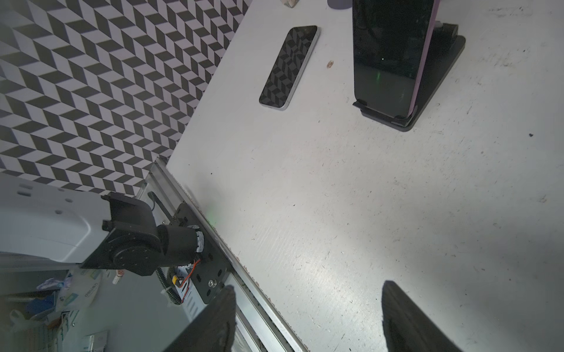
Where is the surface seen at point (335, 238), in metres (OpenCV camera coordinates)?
(0.046, 0.061, 0.239)

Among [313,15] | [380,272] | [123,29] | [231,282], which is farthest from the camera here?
[123,29]

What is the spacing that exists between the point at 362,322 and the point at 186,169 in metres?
0.429

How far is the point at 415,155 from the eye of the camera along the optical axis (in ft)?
0.720

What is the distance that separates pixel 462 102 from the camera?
210mm

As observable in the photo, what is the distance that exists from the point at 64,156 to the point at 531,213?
74.2 centimetres

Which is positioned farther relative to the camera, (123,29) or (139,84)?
(139,84)

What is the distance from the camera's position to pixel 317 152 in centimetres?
28.2

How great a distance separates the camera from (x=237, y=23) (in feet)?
1.713

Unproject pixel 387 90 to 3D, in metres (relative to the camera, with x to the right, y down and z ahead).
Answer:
(0.093, -0.092, 0.204)

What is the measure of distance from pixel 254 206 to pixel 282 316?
0.148 metres

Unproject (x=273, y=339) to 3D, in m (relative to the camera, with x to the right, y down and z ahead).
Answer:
(-0.031, 0.181, 0.247)

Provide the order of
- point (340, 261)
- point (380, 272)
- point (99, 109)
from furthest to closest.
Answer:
point (99, 109) → point (340, 261) → point (380, 272)

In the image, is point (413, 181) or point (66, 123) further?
point (66, 123)

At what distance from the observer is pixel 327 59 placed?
31.6cm

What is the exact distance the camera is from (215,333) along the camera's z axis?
0.074m

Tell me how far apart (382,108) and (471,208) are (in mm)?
127

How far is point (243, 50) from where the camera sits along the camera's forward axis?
1.474 feet

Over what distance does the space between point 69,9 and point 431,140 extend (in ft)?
1.983

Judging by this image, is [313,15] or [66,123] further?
[66,123]

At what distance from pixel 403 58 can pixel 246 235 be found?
282mm

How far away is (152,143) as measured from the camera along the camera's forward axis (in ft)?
1.693

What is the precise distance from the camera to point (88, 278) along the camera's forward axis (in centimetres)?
49.1
